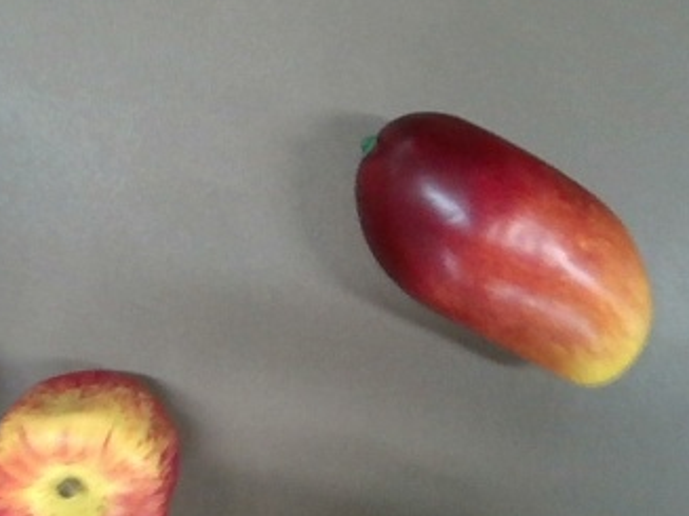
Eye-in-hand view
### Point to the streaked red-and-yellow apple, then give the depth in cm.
[79, 477], 25 centimeters

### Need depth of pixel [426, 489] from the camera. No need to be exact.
approx. 34 centimeters

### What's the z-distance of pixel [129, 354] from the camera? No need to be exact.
approx. 32 centimeters

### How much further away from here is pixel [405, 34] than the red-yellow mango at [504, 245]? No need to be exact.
approx. 5 centimeters

